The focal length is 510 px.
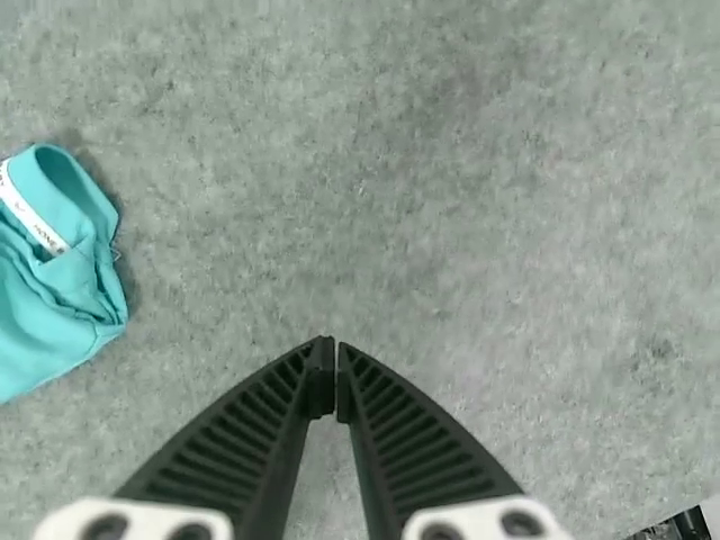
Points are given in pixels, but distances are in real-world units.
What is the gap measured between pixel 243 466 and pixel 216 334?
20.0 cm

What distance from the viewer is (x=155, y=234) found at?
0.270m

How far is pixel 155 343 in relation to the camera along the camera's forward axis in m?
0.273

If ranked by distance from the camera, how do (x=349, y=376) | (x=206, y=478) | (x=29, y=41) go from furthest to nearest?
(x=29, y=41)
(x=349, y=376)
(x=206, y=478)

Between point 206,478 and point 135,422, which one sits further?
point 135,422

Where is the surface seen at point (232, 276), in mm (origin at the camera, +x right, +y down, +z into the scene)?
(-76, 3, 275)

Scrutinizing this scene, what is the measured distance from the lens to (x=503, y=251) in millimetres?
290

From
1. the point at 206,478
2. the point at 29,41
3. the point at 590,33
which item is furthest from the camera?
the point at 590,33

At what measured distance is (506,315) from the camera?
11.54 inches

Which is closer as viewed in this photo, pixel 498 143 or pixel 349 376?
pixel 349 376

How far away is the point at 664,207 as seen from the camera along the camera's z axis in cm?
29.9

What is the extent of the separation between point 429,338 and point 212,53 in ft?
0.633

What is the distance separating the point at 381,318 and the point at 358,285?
23 mm

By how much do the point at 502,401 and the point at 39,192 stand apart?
0.264 meters

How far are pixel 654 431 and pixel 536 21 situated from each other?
0.819ft

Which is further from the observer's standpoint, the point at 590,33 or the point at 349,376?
the point at 590,33

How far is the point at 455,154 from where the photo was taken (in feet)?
0.931

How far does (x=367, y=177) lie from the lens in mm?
279

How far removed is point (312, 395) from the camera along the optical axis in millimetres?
120

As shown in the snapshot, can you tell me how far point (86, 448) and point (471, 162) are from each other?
0.261 metres

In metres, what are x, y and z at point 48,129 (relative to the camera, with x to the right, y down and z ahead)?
(-0.166, -0.072, 0.261)

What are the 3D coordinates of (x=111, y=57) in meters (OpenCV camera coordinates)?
(-0.134, -0.110, 0.262)

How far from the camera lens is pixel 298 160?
275 millimetres
